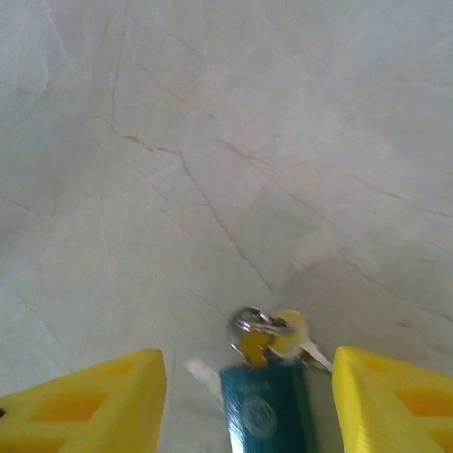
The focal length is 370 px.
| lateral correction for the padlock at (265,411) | Right: 5 mm. |
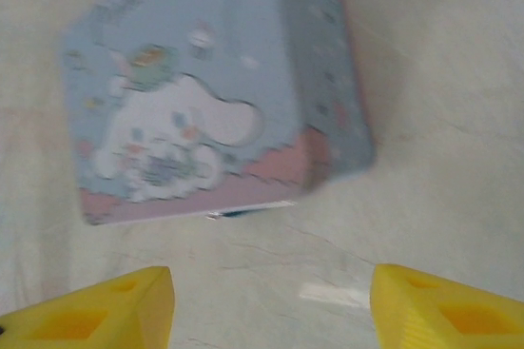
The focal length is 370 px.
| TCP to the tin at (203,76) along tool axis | 97 mm. |
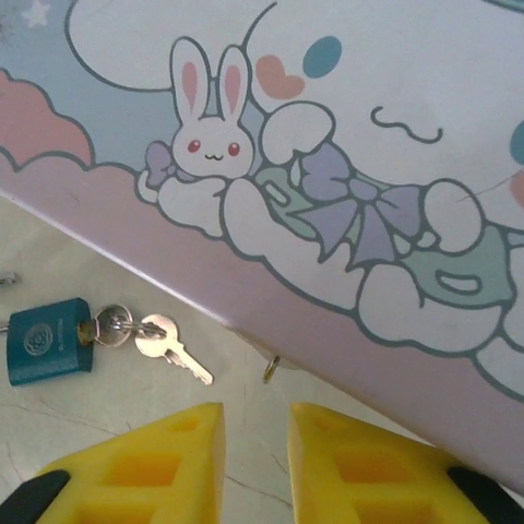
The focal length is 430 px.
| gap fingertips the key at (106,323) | 73 mm. |
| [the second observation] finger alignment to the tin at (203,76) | Left: 30 mm; up: 25 mm. |
